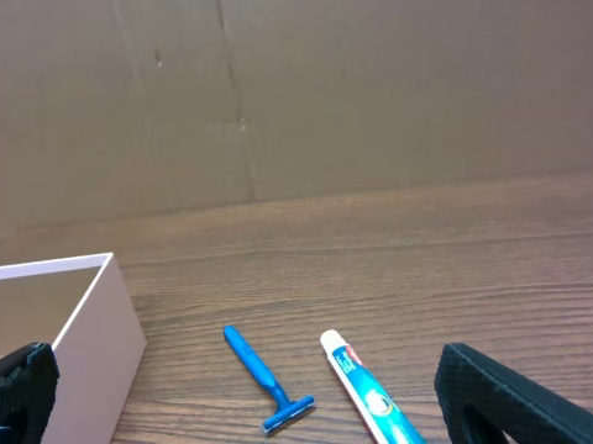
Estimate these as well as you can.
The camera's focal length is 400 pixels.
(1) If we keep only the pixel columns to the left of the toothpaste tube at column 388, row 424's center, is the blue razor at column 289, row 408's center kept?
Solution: Yes.
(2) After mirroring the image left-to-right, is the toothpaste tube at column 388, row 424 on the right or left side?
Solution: Left.
